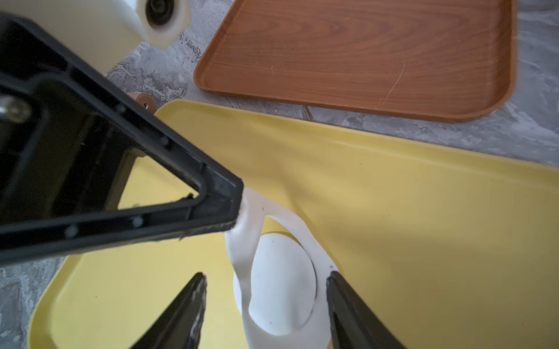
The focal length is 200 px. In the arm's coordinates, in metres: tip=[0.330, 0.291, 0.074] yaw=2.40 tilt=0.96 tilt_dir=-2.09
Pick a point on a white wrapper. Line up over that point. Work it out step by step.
White wrapper: pixel (281, 280)
Spot straight below the gripper: (292, 281)
Gap right in the picture ~ -0.010 m
Gap up in the picture ~ 0.000 m
Picture right, in the arm's axes = (cos(yaw), sin(yaw)) = (cos(2.40), sin(2.40)) = (-0.737, 0.675)
Picture up, in the arm's axes = (-sin(yaw), cos(yaw)) = (-0.675, -0.737)
Move = gap right * picture right + gap up * picture up = -0.010 * (-0.737, 0.675) + 0.000 * (-0.675, -0.737) = (0.007, -0.007) m
Goal = tip + move = (0.330, 0.291) + (0.007, -0.007) = (0.337, 0.284) m
Length of the move = sqrt(0.007**2 + (-0.007)**2) = 0.010 m
Lined up before the move (within 0.02 m)? 0.010 < 0.02, so yes
